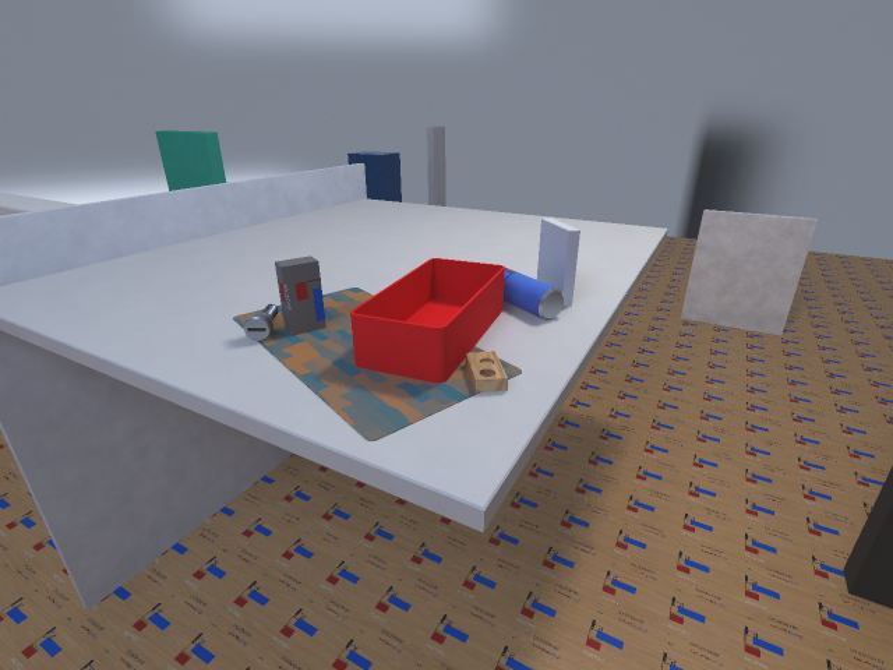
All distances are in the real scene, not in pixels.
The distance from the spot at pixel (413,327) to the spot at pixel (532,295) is 10.2 inches.
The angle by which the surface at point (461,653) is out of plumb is 90°.
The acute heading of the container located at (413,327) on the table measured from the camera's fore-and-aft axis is 22°.
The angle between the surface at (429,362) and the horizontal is 90°.
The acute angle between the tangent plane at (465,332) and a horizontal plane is 90°.
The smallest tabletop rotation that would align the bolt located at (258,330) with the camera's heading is 2°.
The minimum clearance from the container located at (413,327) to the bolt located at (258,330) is 5.7 inches.
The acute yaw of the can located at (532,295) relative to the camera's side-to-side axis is 58°.
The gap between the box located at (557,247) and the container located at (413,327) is 3.9 inches.
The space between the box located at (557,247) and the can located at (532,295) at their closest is 1.1 inches.
